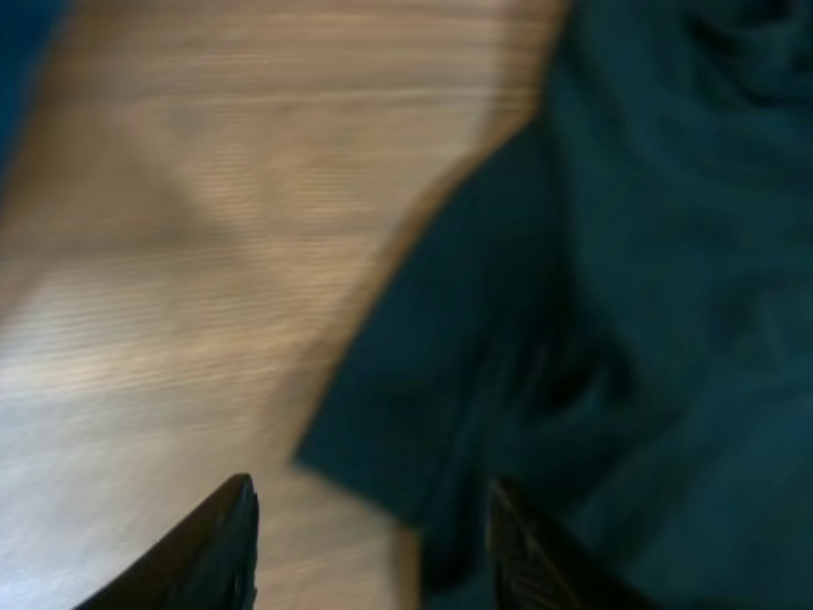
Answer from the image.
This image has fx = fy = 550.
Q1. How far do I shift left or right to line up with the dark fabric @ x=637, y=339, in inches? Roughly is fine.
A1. Right by 5 inches

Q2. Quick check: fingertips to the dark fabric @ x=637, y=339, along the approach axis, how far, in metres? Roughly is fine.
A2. 0.17 metres

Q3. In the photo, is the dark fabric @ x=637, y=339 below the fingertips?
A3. No

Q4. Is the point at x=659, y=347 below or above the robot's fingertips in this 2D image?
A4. Above

